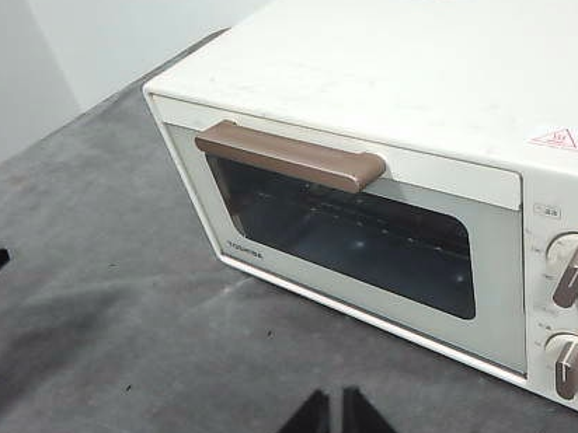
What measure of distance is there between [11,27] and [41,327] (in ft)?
3.565

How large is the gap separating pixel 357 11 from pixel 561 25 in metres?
0.157

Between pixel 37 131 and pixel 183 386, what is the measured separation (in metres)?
1.257

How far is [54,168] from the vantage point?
85.4 centimetres

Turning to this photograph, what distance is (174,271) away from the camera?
0.624 metres

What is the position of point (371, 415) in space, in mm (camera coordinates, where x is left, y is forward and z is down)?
(-14, 103, 33)

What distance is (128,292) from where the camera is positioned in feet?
2.018

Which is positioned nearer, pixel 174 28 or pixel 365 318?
pixel 365 318

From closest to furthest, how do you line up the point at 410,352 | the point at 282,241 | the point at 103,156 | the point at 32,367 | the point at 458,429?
the point at 458,429
the point at 410,352
the point at 282,241
the point at 32,367
the point at 103,156

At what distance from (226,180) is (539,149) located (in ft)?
0.924

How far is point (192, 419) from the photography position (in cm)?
47.5

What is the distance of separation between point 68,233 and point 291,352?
34.2cm

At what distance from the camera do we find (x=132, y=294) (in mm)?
609

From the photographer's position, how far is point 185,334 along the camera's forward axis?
550mm

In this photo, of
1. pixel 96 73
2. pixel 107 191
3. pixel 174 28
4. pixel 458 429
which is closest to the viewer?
pixel 458 429

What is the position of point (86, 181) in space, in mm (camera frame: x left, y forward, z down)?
(250, 809, -42)

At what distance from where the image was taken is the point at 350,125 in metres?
0.362

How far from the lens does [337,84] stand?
0.405 meters

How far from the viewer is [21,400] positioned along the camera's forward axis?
21.06 inches

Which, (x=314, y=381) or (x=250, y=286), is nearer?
(x=314, y=381)

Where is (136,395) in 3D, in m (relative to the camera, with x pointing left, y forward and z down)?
(0.122, 0.509, 0.144)

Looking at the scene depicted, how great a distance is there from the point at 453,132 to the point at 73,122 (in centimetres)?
75.0
